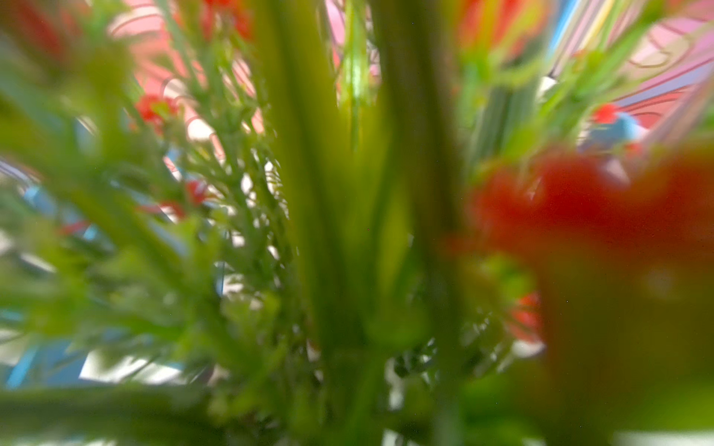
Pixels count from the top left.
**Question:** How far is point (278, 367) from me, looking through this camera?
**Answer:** 7.5 centimetres.

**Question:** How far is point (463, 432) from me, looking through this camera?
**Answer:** 6.4 centimetres.

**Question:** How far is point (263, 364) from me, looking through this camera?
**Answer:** 7.4 centimetres.

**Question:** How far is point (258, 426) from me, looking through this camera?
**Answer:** 7.2 centimetres.

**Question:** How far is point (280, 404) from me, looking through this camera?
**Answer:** 7.2 centimetres.

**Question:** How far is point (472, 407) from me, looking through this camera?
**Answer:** 6.6 centimetres.

